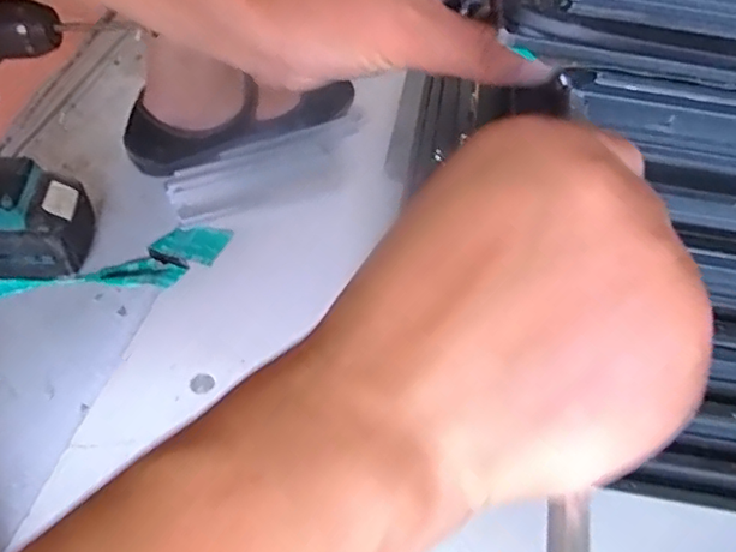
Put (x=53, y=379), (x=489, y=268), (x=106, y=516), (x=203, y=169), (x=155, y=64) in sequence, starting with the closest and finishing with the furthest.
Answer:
(x=106, y=516)
(x=489, y=268)
(x=53, y=379)
(x=155, y=64)
(x=203, y=169)

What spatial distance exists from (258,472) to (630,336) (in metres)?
0.080

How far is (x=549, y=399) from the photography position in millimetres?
141

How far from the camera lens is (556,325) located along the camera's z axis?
0.466ft

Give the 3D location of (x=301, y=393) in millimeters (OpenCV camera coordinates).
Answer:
(-14, 25, 144)

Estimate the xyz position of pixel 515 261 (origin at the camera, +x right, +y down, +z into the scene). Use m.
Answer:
(0.033, -0.003, 0.147)

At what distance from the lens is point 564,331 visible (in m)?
0.141

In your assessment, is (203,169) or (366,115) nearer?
(203,169)

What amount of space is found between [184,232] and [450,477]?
1.793ft

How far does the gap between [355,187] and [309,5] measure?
1.487ft

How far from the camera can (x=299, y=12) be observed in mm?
251

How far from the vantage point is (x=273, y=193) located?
675mm

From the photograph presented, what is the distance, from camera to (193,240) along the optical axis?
2.116 feet

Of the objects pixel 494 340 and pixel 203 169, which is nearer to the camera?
pixel 494 340

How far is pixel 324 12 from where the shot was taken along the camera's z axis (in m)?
0.250

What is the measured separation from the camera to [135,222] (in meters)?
0.656

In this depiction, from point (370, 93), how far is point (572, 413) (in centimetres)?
67.7

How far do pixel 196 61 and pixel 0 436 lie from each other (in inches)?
13.72

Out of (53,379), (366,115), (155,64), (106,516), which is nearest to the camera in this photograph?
(106,516)

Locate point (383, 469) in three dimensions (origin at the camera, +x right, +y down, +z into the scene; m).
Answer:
(0.003, 0.039, 0.134)

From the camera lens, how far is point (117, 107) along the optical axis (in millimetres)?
775

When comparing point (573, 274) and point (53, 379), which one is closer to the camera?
point (573, 274)
